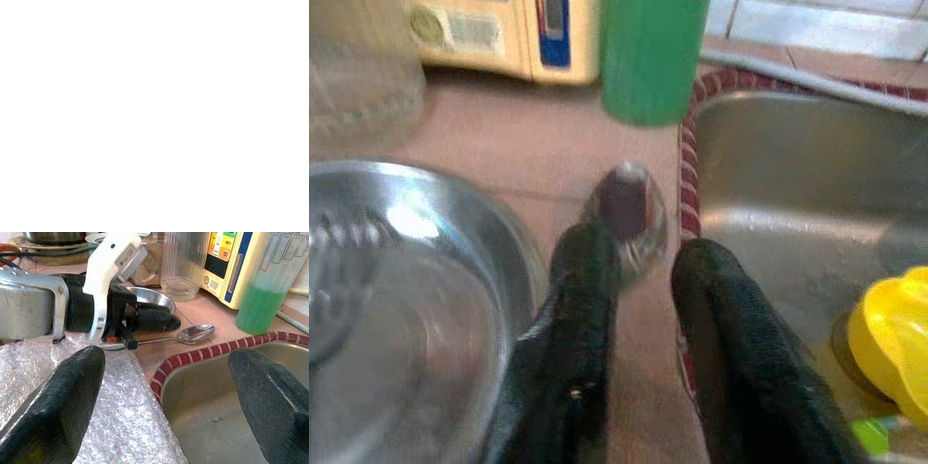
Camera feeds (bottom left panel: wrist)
**Question:** Between the point at column 257, row 356 and the point at column 231, row 280, which is at greater depth?
**Answer:** point at column 231, row 280

**Question:** Am I right that the point at column 244, row 335 is closer to the camera than the point at column 33, row 358, or not?
**Answer:** No.

**Question:** Answer this for the image: the spoon at column 186, row 336 closer to the camera than the point at column 302, row 328?
**Answer:** Yes.

**Question:** Which lies at a shorter distance from the camera: the point at column 136, row 303 or the point at column 174, row 372?
**Answer:** point at column 136, row 303

**Question:** Could you work out the distance between the point at column 257, row 356 and the spoon at column 186, row 336? I need it in inches.
**Answer:** 9.5

**Question:** Based on this photo, what's the distance between the point at column 302, row 328 and the point at column 244, row 335? I need it in inches.
**Answer:** 4.9

